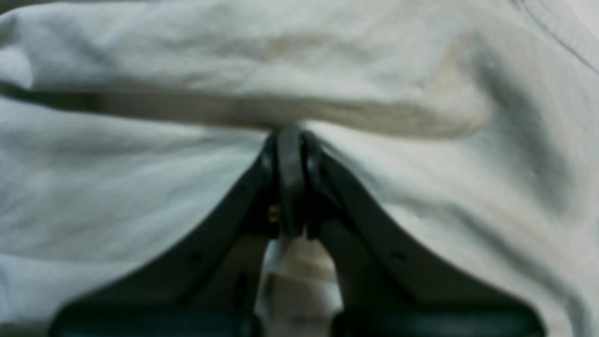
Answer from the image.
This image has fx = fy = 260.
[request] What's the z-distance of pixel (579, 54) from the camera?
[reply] I'd estimate 11.8 cm.
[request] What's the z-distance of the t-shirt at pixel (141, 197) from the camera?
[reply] I'd estimate 11.2 cm.
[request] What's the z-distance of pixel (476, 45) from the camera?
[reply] I'd estimate 11.6 cm.
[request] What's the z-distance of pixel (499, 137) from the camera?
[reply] I'd estimate 11.9 cm.
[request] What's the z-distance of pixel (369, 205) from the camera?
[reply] I'd estimate 7.6 cm.
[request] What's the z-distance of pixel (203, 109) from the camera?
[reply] I'd estimate 11.4 cm.
